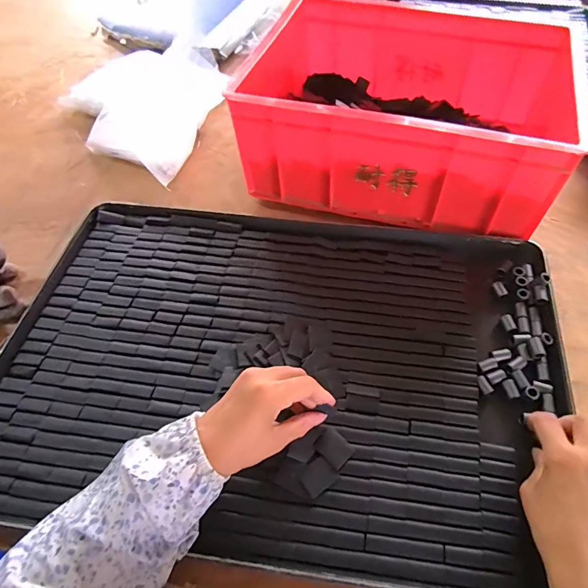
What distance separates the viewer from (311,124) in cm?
47.9

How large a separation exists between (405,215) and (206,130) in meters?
0.379

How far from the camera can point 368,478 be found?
1.145 ft

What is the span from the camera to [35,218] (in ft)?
2.013

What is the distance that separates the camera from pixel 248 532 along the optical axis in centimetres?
32.8

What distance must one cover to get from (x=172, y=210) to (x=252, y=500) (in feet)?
1.301

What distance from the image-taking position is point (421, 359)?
0.414 metres

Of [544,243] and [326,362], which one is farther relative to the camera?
[544,243]

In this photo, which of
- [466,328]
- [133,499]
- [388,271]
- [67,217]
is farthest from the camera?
[67,217]

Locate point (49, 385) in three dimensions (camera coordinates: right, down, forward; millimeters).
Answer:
(-253, 98, 432)

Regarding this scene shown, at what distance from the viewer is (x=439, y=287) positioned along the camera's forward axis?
47.2 cm

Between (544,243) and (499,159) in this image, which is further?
(544,243)

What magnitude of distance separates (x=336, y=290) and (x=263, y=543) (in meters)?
0.281

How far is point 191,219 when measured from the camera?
0.562 m

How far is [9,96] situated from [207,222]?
0.525m

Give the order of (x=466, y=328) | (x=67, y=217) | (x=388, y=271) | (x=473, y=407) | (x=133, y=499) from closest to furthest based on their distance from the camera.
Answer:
1. (x=133, y=499)
2. (x=473, y=407)
3. (x=466, y=328)
4. (x=388, y=271)
5. (x=67, y=217)

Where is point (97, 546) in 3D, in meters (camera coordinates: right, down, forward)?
(-0.141, 0.184, 0.286)

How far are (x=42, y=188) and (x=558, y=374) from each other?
0.737 m

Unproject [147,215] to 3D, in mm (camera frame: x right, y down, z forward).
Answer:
(-196, -102, 576)

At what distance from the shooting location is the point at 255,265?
512 mm

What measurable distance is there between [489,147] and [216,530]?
1.505 ft

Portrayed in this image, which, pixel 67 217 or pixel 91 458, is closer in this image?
pixel 91 458

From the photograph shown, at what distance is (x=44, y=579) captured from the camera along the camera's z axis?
0.283 m
